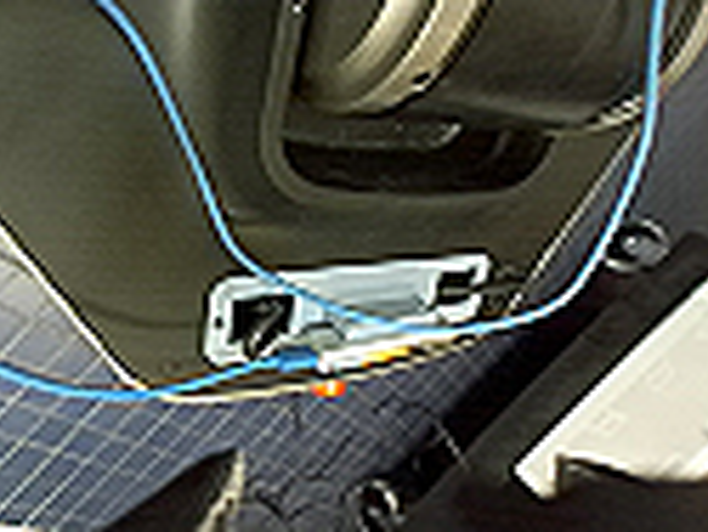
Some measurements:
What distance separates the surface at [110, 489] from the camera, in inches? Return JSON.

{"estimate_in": 28.1}

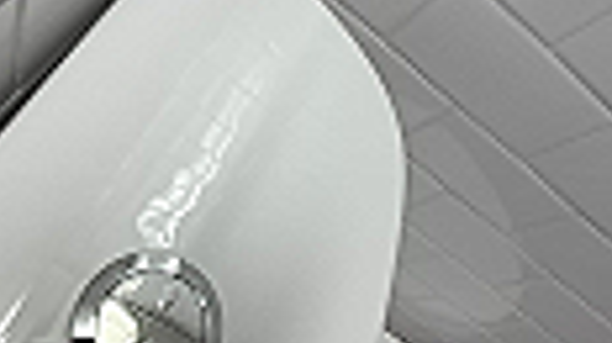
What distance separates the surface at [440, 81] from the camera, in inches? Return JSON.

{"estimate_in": 15.1}

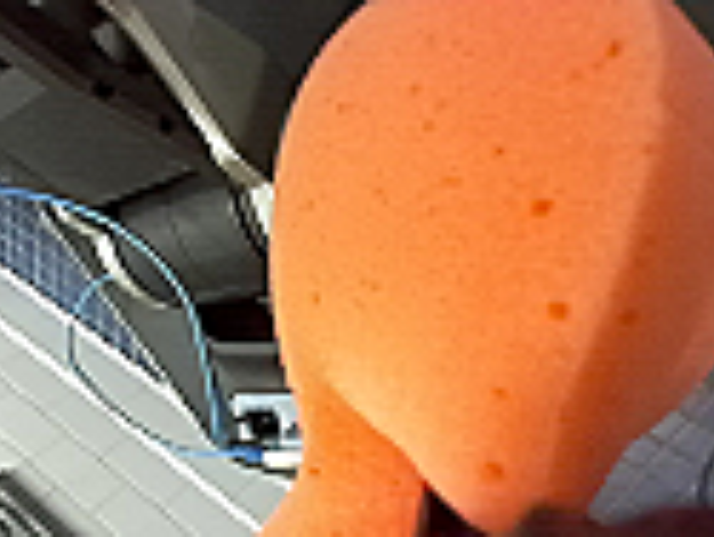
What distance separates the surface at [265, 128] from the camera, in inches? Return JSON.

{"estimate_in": 10.8}

